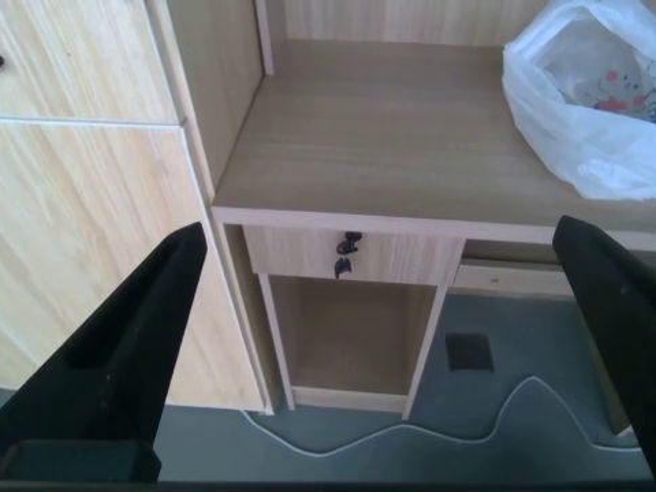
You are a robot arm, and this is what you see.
Input: So how much further back is the wooden worktop at 376,137 than point 647,392, then? Measure in cm.
Output: 51.9 centimetres
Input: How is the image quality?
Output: The picture is a little soft and dim, with muted colours.
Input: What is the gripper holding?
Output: Nothing
Input: What's the as-the-crow-flies distance from the drawer at 308,256 to the wooden worktop at 376,137? Measure in cm.
Output: 18.6 centimetres
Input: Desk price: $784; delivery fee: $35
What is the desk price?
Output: $784
Input: For this image, determine the depth of point 308,422. Measure in cm.
Output: 98.2 centimetres
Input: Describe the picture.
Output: Two black gripper fingers are open in front of a light wooden desk with a white plastic bag on top, keys hanging at a drawer, a cabinet on the left and a pale cable on the grey floor.
